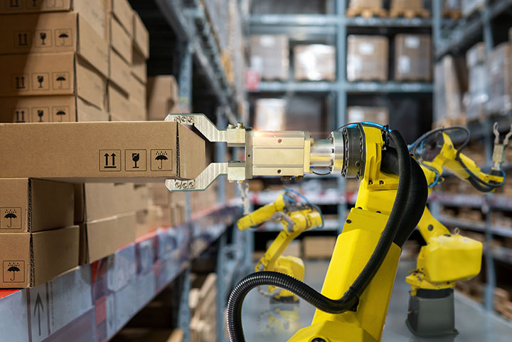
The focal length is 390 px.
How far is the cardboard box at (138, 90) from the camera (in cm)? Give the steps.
Opposite edges: (130, 74), (145, 106)
Real size ≈ 14.2 cm
Apparent size = √((145 - 130)² + (106 - 74)²) = 35 px
Depth = focal length × real size / apparent size = 390 × 14.2 / 35 = 158.2 cm
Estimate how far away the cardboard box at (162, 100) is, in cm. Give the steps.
Opposite edges: (162, 75), (162, 119)
Real size ≈ 22.7 cm
Apparent size = 119 - 75 = 44 px
Depth = focal length × real size / apparent size = 390 × 22.7 / 44 = 201.2 cm
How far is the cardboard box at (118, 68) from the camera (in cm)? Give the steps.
Opposite edges: (110, 48), (127, 93)
Real size ≈ 15.8 cm
Apparent size = √((127 - 110)² + (93 - 48)²) = 48 px
Depth = focal length × real size / apparent size = 390 × 15.8 / 48 = 128.4 cm
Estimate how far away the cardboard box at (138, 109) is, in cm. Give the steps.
Opposite edges: (137, 102), (137, 120)
Real size ≈ 7.3 cm
Apparent size = 120 - 102 = 18 px
Depth = focal length × real size / apparent size = 390 × 7.3 / 18 = 158.2 cm
